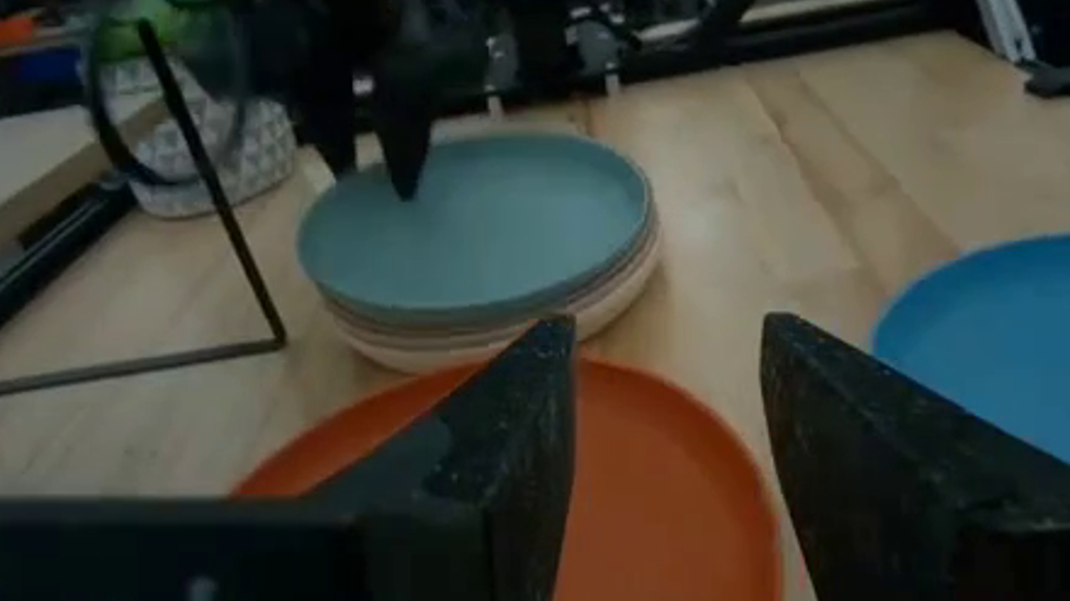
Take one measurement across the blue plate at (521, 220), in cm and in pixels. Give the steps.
Actual size ≈ 17.8 cm
Edge pixels: (299, 252), (647, 209)
Size in pixels = √((647 − 299)² + (252 − 209)²) = 351 px
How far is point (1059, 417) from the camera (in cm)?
28.1
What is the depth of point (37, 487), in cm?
34.9
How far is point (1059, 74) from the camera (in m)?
0.554
